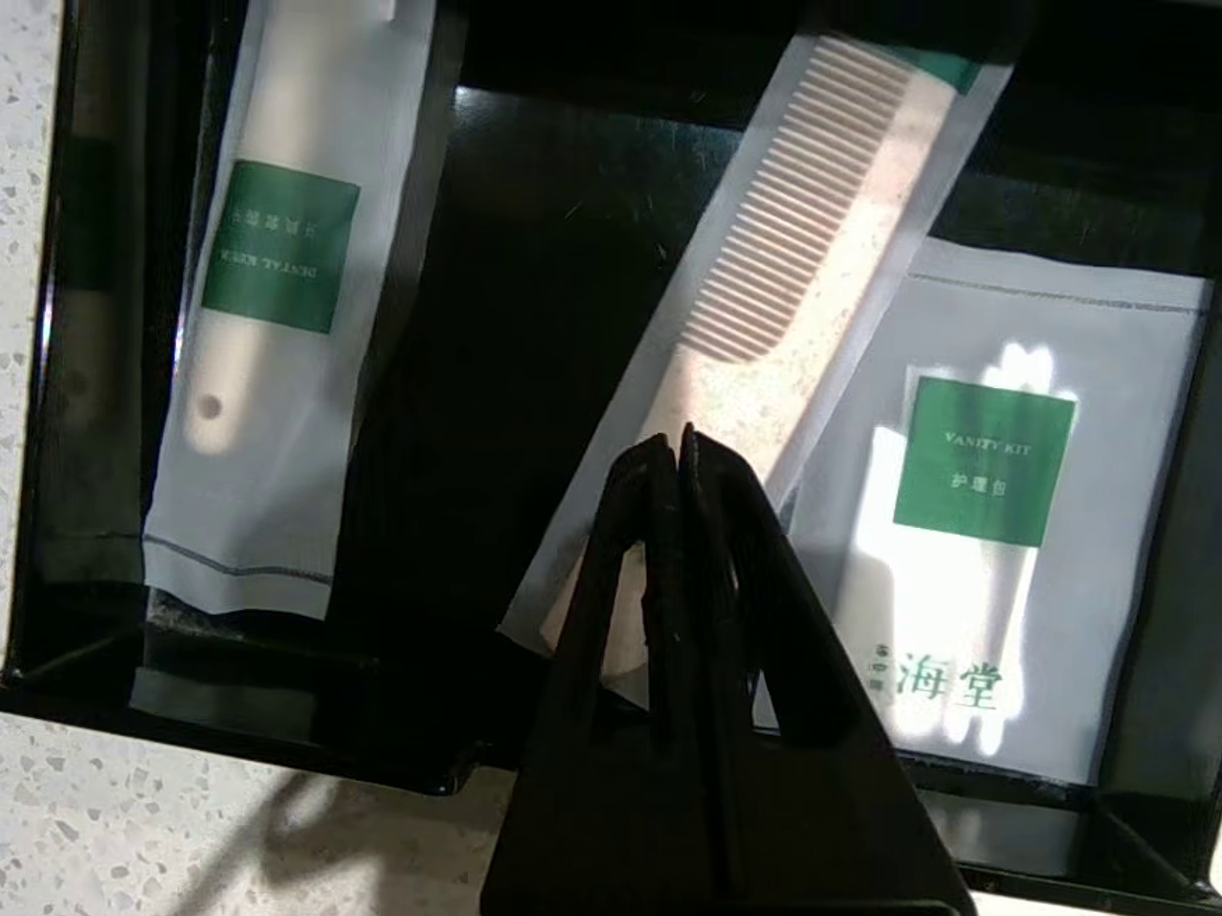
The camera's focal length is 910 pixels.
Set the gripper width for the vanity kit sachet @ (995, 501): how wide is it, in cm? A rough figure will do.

About 6 cm, judging by the image.

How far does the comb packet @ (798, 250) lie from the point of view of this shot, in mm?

Somewhere near 172 mm.

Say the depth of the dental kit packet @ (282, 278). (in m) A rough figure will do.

I'd say 0.17 m.

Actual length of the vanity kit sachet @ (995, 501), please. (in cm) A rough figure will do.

Roughly 10 cm.

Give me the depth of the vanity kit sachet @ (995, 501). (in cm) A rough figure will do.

Somewhere near 17 cm.

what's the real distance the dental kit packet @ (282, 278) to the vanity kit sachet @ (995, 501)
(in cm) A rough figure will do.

Roughly 14 cm in a straight line.

